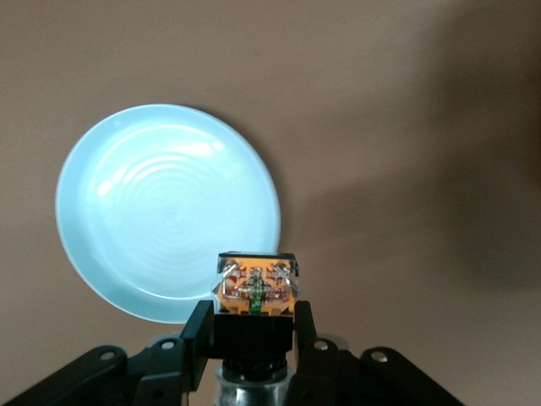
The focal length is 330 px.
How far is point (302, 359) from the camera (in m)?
0.109
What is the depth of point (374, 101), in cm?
26.2
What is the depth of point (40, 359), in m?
0.322
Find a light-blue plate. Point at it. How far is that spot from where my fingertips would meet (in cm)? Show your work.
Where the fingertips would meet: pixel (252, 330), depth ≈ 16.4 cm
Light-blue plate: pixel (162, 190), depth ≈ 27.6 cm
Ahead = object depth − fingertip depth = 27.6 − 16.4 = 11.2 cm
Right of the fingertips ≈ -8.3 cm
Down from the fingertips ≈ -7.6 cm
Straight-line distance = √(ahead² + right² + down²) = √(11.2² + (-8.3)² + (-7.6)²) = 15.9 cm
